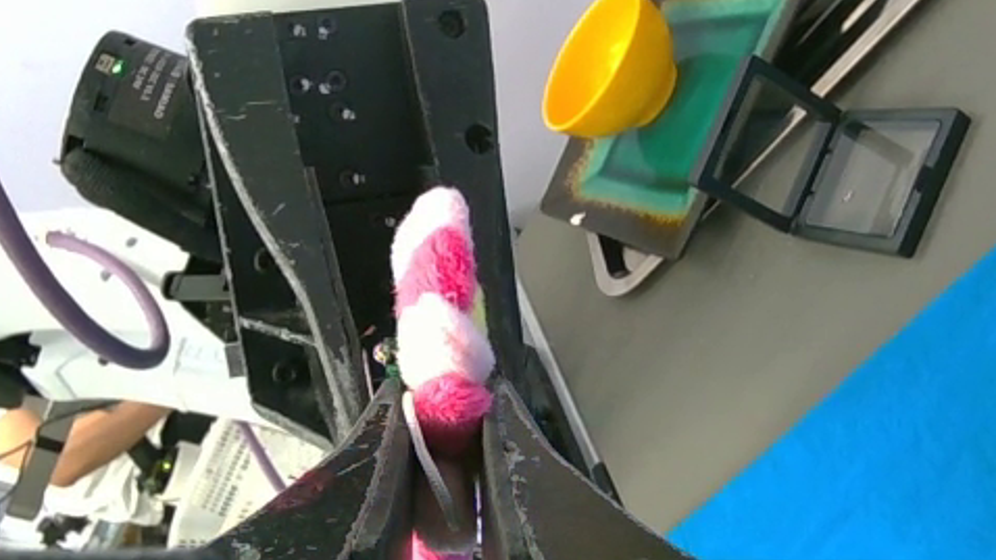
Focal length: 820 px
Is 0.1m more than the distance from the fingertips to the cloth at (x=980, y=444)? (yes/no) no
